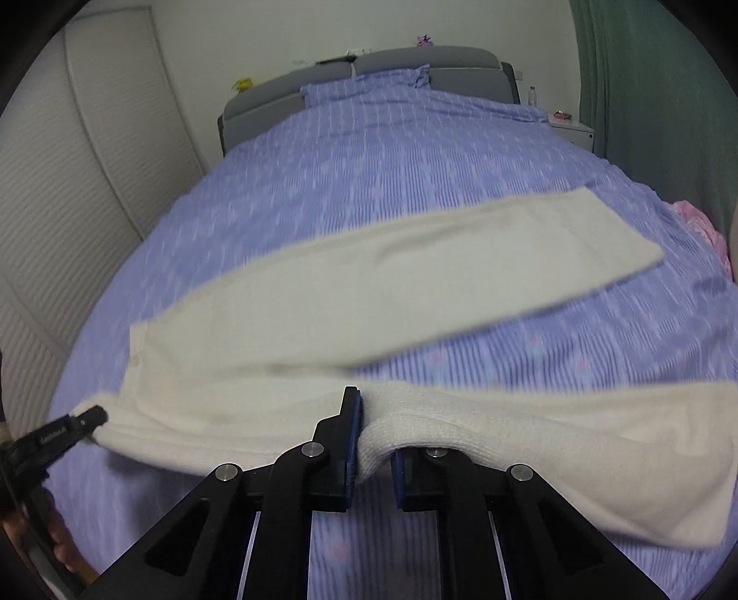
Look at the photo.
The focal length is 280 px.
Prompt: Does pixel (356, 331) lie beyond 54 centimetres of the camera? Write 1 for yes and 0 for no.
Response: 0

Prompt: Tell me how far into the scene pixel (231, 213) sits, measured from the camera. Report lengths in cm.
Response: The depth is 63.7 centimetres.

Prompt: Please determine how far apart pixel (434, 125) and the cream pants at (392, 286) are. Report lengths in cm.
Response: Somewhere around 92.5 centimetres.

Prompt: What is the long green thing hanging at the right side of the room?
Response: A curtain

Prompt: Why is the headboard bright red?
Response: It isn't red; it's grey.

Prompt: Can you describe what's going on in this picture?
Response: A black two-fingered gripper is holding part of a cream garment, which looks like a pair of pants, spread over a bed with blue striped bedding. The bed has a grey headboard, with pale ribbed panels on the left and a green curtain on the right. Part of another black device and someone's fingers show at the lower left.

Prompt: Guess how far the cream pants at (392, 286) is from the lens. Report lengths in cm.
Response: I'd say 34.8 centimetres.

